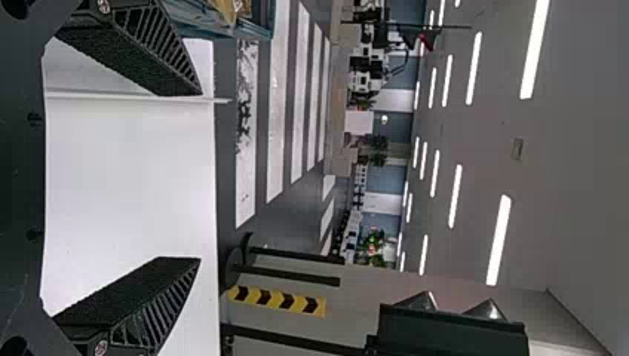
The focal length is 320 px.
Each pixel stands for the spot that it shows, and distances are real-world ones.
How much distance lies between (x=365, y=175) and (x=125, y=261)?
45.951 feet

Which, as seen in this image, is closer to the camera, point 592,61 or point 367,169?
point 592,61

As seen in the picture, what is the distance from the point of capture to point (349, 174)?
6974 mm

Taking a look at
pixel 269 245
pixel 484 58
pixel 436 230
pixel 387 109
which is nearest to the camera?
pixel 269 245

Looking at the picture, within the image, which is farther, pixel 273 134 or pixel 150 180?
pixel 273 134

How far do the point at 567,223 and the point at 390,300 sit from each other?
1626 mm

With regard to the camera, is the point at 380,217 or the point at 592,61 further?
the point at 380,217

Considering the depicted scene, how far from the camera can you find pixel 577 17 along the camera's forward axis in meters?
2.85

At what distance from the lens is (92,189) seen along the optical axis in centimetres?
38.0

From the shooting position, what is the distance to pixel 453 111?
7090mm

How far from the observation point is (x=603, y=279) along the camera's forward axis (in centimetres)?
221.5

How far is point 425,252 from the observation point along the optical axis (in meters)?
8.52

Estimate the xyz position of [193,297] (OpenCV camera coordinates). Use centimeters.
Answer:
(-23.5, 23.5, 62.2)

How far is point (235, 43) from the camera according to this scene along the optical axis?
7.553 feet

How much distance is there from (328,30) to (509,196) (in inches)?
158.38

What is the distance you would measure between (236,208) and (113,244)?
2.24 meters

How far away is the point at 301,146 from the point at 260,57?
6.376 ft

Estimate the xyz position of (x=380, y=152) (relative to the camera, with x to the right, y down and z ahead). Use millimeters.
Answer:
(2833, -1057, 13869)

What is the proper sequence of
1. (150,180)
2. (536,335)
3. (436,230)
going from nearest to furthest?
(150,180), (536,335), (436,230)

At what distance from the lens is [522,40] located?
12.785 ft

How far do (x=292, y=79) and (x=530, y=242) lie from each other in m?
3.10

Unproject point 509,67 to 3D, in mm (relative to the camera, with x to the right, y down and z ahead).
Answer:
(2594, -1455, 4247)

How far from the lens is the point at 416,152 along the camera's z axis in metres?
12.47
